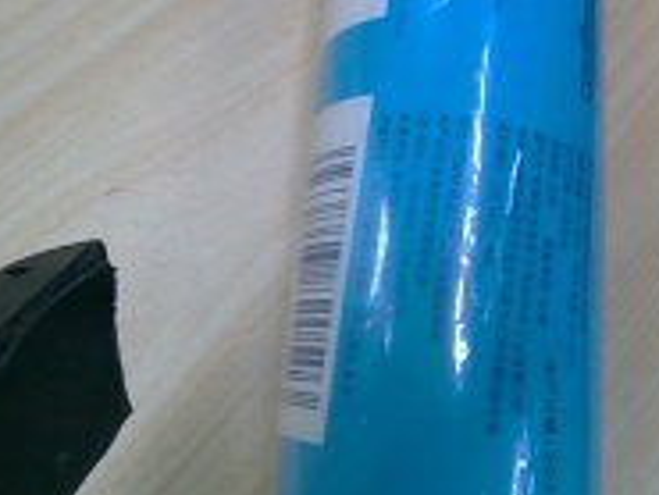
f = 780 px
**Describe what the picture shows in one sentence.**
A shiny blue cylindrical container with a white barcode label and lines of small dark print lies on a pale wood-grain surface, with a black gripper finger at the left edge.

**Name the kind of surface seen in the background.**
A light wood-grain surface.

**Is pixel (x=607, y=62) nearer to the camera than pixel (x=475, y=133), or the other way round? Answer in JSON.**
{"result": "pixel (x=475, y=133)"}

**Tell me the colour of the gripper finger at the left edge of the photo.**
The gripper finger is black.

